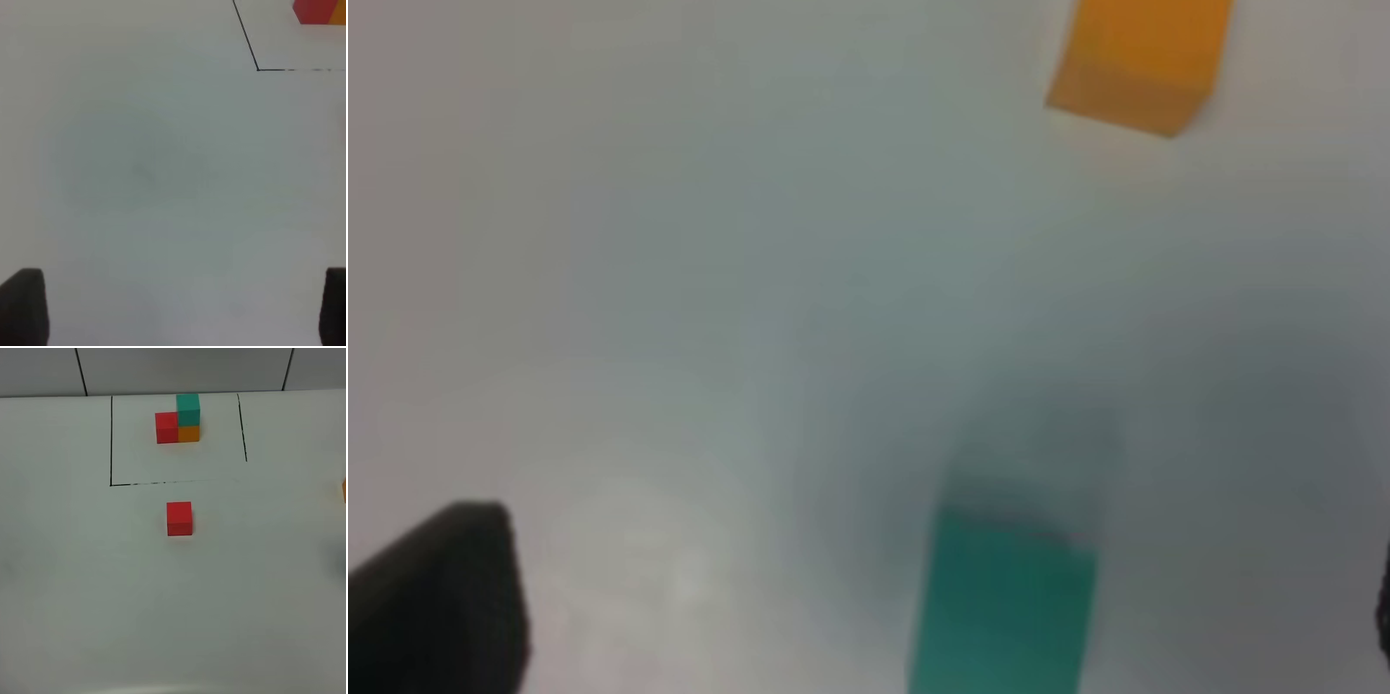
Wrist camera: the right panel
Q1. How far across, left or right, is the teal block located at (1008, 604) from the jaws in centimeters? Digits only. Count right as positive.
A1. +2.6

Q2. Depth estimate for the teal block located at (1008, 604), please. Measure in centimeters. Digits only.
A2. 26.0

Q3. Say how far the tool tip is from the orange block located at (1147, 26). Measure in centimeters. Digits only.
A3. 20.1

